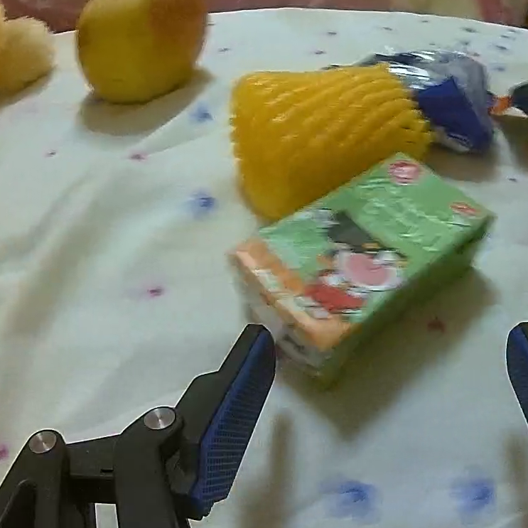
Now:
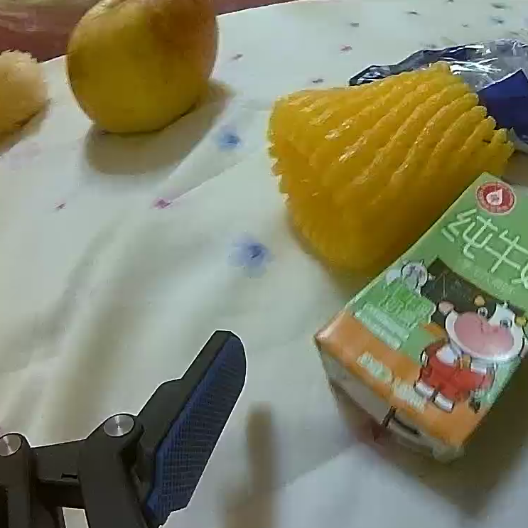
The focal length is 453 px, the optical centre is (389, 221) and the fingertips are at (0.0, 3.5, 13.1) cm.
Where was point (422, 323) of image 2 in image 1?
[317, 254]
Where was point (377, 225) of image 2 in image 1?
[301, 180]
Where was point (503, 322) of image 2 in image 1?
[385, 262]
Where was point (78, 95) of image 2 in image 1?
[81, 63]
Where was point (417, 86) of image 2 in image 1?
[352, 76]
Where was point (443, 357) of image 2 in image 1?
[327, 281]
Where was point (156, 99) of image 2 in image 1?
[145, 74]
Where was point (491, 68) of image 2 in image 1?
[431, 73]
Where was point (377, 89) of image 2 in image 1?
[316, 75]
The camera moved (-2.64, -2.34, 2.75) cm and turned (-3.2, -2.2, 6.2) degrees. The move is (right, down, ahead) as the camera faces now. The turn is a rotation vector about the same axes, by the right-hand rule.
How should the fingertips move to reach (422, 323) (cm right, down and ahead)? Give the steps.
Same point in image 1: (317, 254)
Lens distortion: small
With the camera's turn undone = (317, 254) rotated by (3.2, 2.2, -6.2) degrees = (337, 235)
Parallax in y = 235 - 323 = -88 px
Pixels from centre = 235 - 221 = 14 px
Depth = (focal length × move down - pixels from centre × move ahead) / parallax = (453 × (-2.34) - 14 × 2.75) / (-88) = (-1060.02 - 38.5) / (-88) = -1098.52 / (-88) = 12.5 cm
Right of the camera = (x - centre x) × depth / focal length = (422 - 389) × 12.5 / 453 = 0.9 cm
Down from the camera = (y - centre y) × depth / focal length = (323 - 221) × 12.5 / 453 = 2.8 cm
Offset = (right, down, depth) - fingertips = (0.9, 2.8, 12.5) - (0.0, 3.5, 13.1) = (0.9, -0.7, -0.6) cm
Between the fingers? yes
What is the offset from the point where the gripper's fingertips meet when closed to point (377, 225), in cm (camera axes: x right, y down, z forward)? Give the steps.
Same point in image 1: (301, 180)
Lens distortion: small
With the camera's turn undone = (301, 180) rotated by (3.2, 2.2, -6.2) degrees = (313, 164)
Parallax in x = 313 - 377 = -64 px
Pixels from centre = 313 - 389 = -76 px
Depth = (focal length × move right - pixels from centre × move ahead) / parallax = (453 × (-2.64) - (-76) × 2.75) / (-64) = (-1195.92 - (-209)) / (-64) = -986.92 / (-64) = 15.4 cm
Right of the camera = (x - centre x) × depth / focal length = (377 - 389) × 15.4 / 453 = -0.4 cm
Down from the camera = (y - centre y) × depth / focal length = (225 - 221) × 15.4 / 453 = 0.1 cm
Offset = (right, down, depth) - fingertips = (-0.4, 0.1, 15.4) - (0.0, 3.5, 13.1) = (-0.4, -3.4, 2.3) cm
Between the fingers? no
